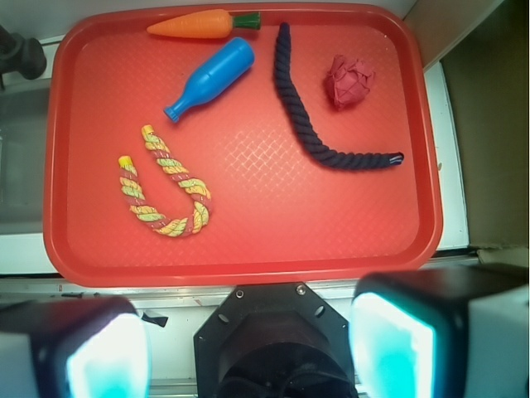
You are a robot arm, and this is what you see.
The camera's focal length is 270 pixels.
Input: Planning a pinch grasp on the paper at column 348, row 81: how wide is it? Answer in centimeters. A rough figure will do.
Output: 5 cm
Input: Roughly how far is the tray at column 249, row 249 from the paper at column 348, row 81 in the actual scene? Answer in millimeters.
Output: 206 mm
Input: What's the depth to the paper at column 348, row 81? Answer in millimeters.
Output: 284 mm
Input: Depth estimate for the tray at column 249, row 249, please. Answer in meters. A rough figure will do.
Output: 0.29 m
